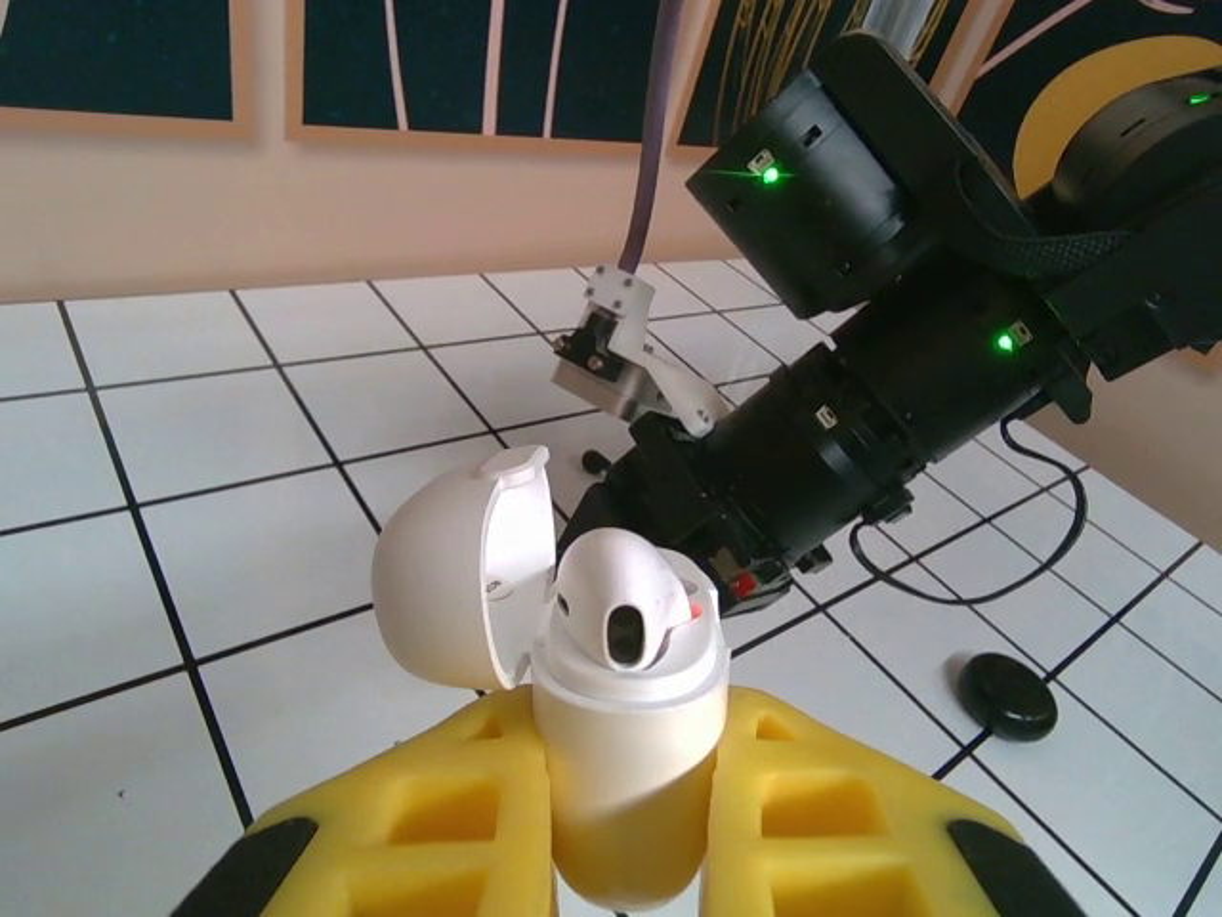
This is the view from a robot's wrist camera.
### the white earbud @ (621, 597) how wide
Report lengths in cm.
1.4 cm

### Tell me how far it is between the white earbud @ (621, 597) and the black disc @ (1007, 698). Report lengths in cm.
38.8 cm

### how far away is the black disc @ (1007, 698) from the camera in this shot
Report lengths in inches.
15.1 in

